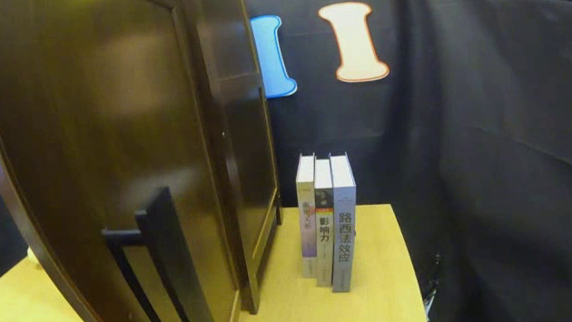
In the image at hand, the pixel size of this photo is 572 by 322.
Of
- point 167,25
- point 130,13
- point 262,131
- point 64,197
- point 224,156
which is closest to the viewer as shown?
point 64,197

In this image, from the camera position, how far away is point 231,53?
1.321ft

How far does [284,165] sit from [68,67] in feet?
2.370

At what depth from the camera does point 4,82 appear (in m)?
0.061

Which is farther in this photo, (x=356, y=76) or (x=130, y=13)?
(x=356, y=76)

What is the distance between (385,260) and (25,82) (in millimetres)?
619

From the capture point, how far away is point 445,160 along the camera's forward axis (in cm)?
73.5

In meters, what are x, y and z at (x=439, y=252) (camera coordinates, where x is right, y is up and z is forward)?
(0.495, -0.291, 0.779)

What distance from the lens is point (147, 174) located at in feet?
0.556

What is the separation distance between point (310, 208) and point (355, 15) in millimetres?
609

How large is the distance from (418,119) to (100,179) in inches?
31.44

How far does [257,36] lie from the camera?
0.693 meters

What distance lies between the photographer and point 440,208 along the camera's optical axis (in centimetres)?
77.5

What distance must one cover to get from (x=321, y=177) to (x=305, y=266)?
194mm

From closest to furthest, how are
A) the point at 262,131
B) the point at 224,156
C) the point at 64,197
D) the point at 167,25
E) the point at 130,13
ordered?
the point at 64,197, the point at 130,13, the point at 167,25, the point at 224,156, the point at 262,131

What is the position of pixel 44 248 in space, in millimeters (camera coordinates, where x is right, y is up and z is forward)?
(-87, -34, 74)

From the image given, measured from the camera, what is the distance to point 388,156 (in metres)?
0.800

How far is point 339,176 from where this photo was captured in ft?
1.455

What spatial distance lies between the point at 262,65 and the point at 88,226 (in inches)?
27.15

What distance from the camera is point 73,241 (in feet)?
0.297

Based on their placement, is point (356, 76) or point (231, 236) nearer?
point (231, 236)

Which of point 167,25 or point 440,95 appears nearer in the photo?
point 167,25

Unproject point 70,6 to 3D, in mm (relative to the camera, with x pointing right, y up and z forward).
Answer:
(-96, 93, 95)
